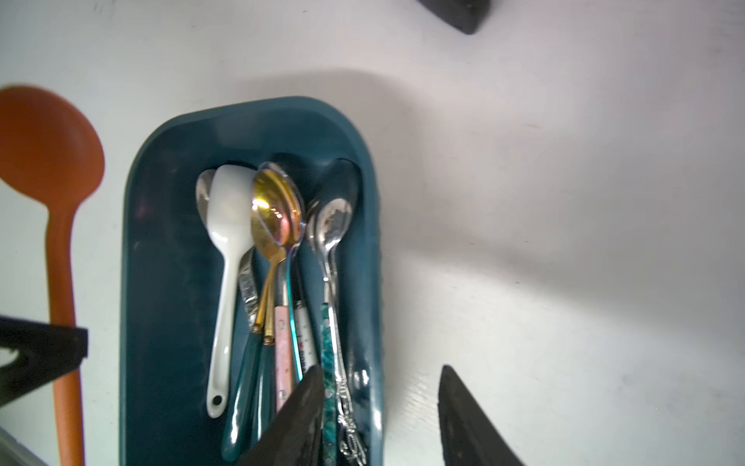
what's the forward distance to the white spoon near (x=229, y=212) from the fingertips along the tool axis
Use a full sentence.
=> Only counting the approach direction, the white spoon near (x=229, y=212) is forward of the fingertip plane by 4 in.
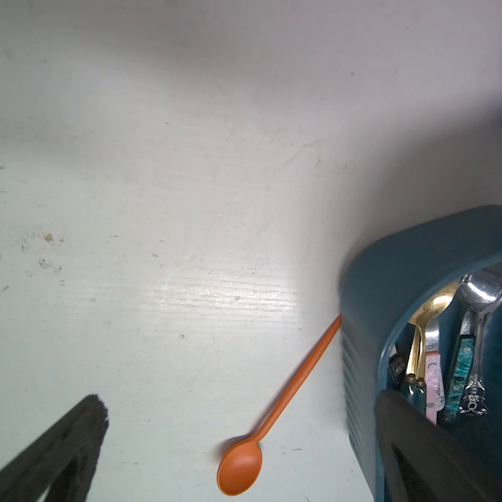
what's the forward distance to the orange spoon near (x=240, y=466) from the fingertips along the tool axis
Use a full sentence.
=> Only counting the approach direction, the orange spoon near (x=240, y=466) is forward of the fingertip plane by 3 in.
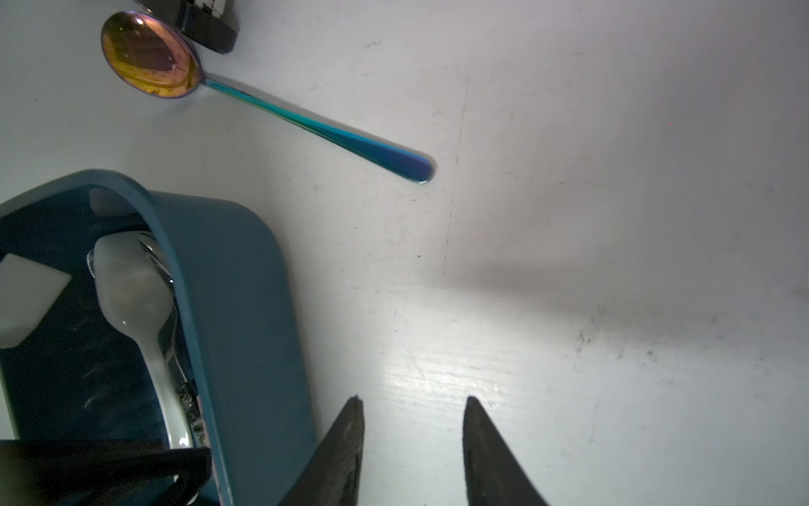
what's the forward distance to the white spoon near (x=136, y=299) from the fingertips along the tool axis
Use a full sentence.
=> Only counting the approach direction, the white spoon near (x=136, y=299) is forward of the fingertip plane by 3 in.
